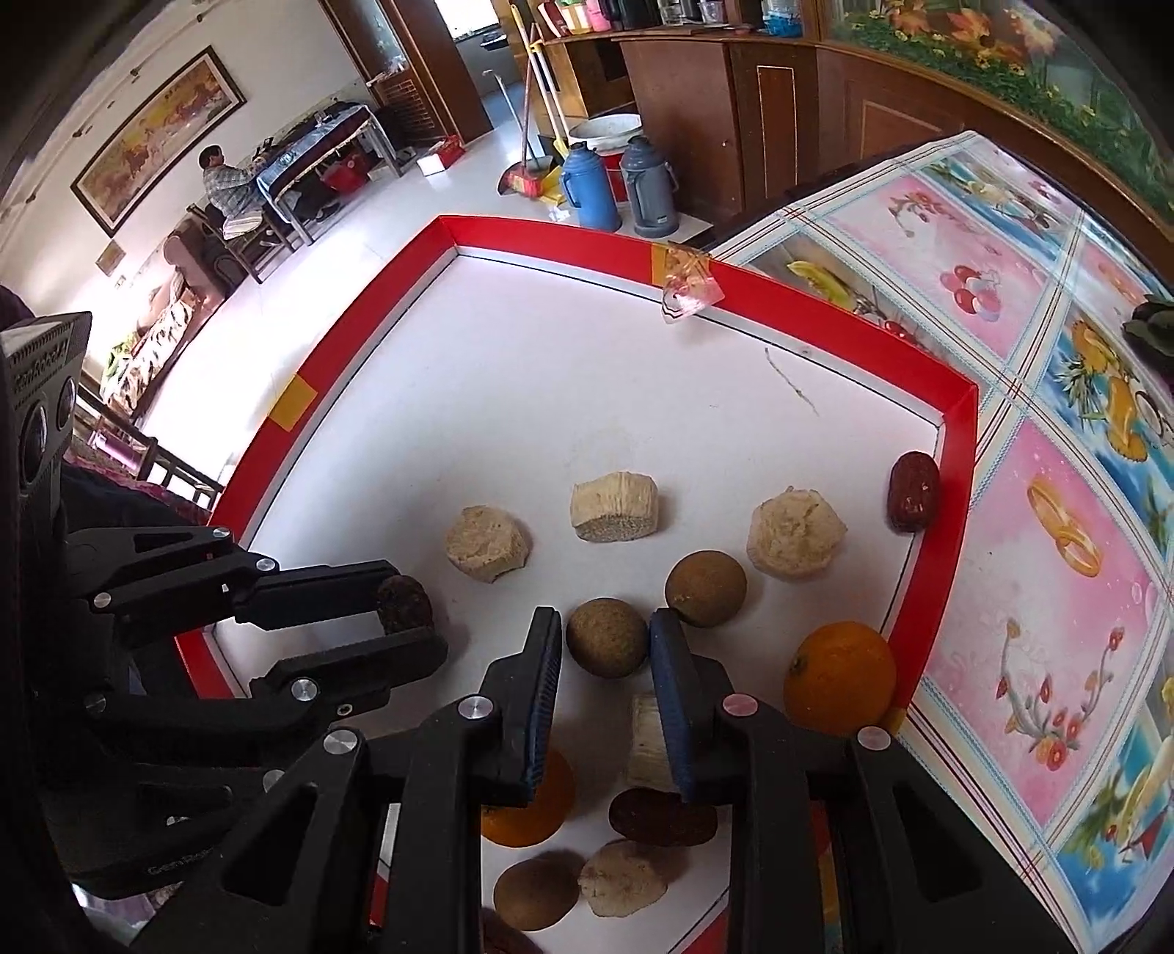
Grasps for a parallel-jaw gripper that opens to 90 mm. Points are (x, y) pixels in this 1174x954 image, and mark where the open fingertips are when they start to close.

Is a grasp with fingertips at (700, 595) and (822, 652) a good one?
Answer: No

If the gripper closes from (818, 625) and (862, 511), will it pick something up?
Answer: No

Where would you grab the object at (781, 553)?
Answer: [[754, 602], [822, 487]]

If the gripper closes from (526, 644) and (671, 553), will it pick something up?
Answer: No

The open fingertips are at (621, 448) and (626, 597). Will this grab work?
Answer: Yes

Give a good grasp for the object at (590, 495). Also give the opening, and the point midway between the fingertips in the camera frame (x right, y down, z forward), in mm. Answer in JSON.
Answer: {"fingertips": [[616, 467], [625, 573]], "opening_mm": 35, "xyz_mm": [7, 4, 140]}

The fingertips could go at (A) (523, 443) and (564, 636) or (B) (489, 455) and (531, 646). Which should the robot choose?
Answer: B

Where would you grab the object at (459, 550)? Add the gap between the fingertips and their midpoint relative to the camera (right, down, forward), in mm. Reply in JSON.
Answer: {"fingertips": [[453, 603], [530, 493]], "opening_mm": 45, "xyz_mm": [-36, 14, 147]}

